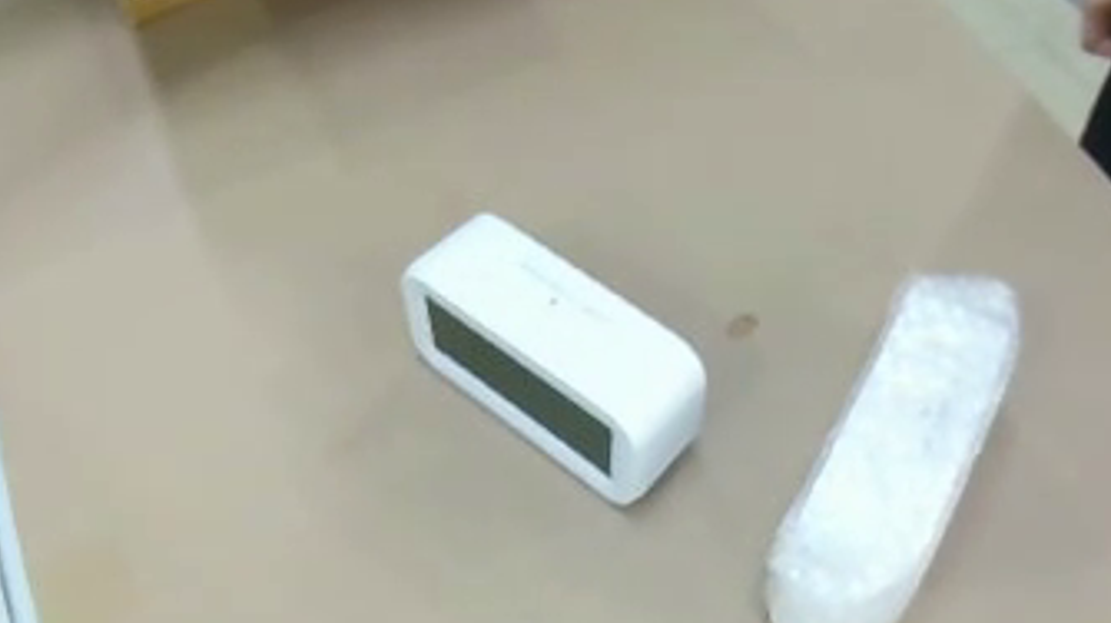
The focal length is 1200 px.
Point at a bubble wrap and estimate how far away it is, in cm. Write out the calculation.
Position in the image: (870, 518)
Edges: (829, 437), (956, 501)
Span in the image = √((956 - 829)² + (501 - 437)²) = 142 px
True span ≈ 5.4 cm
Distance from the camera = focal length × true span / span in the image = 1200 × 5.4 / 142 = 45.6 cm
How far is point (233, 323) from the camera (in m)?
0.579
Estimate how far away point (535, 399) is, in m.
0.505
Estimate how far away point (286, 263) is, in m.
0.596
